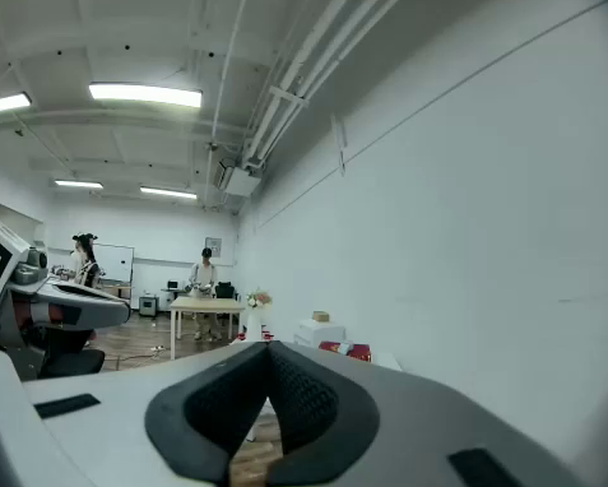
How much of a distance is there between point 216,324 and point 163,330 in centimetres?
112.8

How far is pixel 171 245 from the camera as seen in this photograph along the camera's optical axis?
15.123 ft

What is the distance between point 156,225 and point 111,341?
345.4cm

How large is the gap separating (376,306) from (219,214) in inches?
209.41

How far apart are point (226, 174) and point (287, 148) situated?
114.6cm

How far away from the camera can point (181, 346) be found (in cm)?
253.6

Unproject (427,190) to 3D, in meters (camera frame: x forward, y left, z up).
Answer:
(1.001, -0.694, 0.291)

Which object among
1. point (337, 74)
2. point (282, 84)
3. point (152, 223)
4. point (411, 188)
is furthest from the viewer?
point (152, 223)

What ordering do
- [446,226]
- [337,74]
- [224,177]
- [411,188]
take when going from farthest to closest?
[224,177] > [337,74] > [411,188] > [446,226]

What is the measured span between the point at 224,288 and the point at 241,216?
2.14 m

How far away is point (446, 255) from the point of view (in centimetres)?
88.8

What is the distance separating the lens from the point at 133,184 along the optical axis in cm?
371.8

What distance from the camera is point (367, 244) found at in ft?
4.47

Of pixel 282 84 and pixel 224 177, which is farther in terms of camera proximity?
pixel 224 177

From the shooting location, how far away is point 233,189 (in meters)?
3.54

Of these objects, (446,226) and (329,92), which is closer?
(446,226)

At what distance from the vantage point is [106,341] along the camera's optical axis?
1898mm

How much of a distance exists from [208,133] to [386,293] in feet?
11.06

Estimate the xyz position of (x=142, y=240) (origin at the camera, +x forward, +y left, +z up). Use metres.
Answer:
(4.197, 4.409, 0.109)

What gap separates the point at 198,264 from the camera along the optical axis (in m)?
3.25

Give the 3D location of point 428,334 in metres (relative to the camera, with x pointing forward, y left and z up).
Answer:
(0.891, -0.663, -0.463)

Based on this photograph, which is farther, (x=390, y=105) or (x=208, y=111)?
(x=208, y=111)

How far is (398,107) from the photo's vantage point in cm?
115.6
